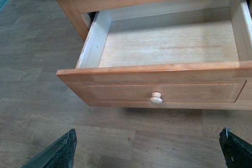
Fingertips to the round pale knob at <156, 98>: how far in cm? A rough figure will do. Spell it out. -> twenty-three centimetres
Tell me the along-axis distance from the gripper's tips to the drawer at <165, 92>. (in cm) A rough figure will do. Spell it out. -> twenty-one centimetres
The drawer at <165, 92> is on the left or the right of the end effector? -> right
